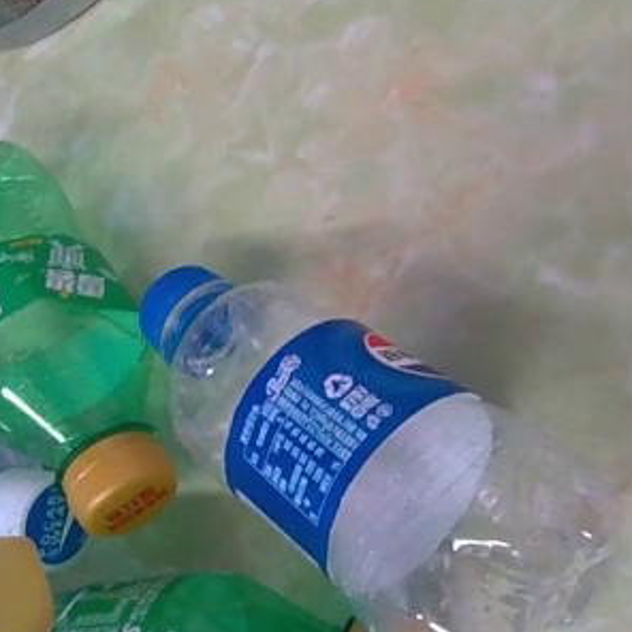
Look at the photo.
Next, the distance between the blue Pepsi label at 340,387 and the green bottle at 33,319.
approximately 11.3 centimeters
How far should the jaws open to grab the blue-capped bottle at 460,530?
approximately 5.2 centimeters
Camera distance of the green bottle at 33,319?
approximately 25.1 centimeters
Compute the depth of the blue-capped bottle at 460,530 in camera coordinates.
approximately 17.9 centimeters
Need depth of the blue Pepsi label at 340,387 from the camera.
approximately 19.9 centimeters
